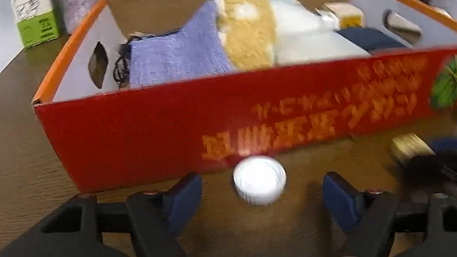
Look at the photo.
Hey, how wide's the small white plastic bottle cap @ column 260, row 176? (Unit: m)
0.030 metres.

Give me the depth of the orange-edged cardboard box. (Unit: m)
0.142 metres.

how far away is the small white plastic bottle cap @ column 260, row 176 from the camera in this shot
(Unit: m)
0.170 metres.

